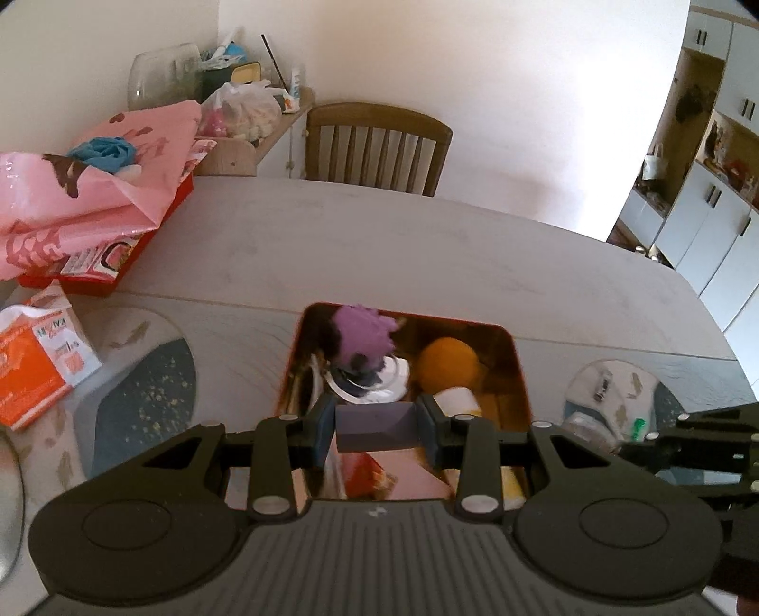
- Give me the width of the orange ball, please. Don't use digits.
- fifty millimetres
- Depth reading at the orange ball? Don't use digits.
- two hundred seventy-three millimetres
